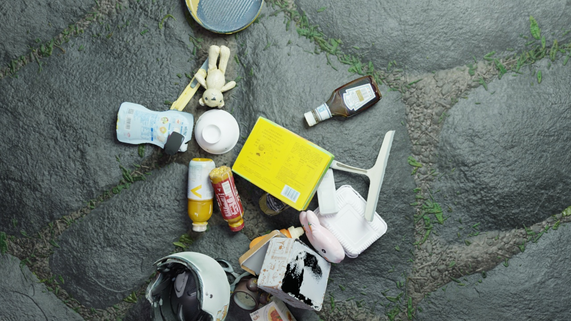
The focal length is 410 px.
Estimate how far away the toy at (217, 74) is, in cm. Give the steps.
Opposite edges: (210, 46), (220, 108)
True size ≈ 15.8 cm
Size in the image = √((220 - 210)² + (108 - 46)²) = 63 px
Depth = focal length × true size / size in the image = 410 × 15.8 / 63 = 102.8 cm
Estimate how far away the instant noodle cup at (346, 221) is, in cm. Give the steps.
Opposite edges: (337, 189), (378, 239)
True size ≈ 16.9 cm
Size in the image = √((378 - 337)² + (239 - 189)²) = 65 px
Depth = focal length × true size / size in the image = 410 × 16.9 / 65 = 106.6 cm
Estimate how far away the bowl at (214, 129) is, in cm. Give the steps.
Opposite edges: (216, 109), (216, 154)
True size ≈ 11.7 cm
Size in the image = 154 - 109 = 45 px
Depth = focal length × true size / size in the image = 410 × 11.7 / 45 = 106.6 cm
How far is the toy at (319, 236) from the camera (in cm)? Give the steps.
Opposite edges: (299, 213), (341, 261)
True size ≈ 16.3 cm
Size in the image = √((341 - 299)² + (261 - 213)²) = 64 px
Depth = focal length × true size / size in the image = 410 × 16.3 / 64 = 104.4 cm
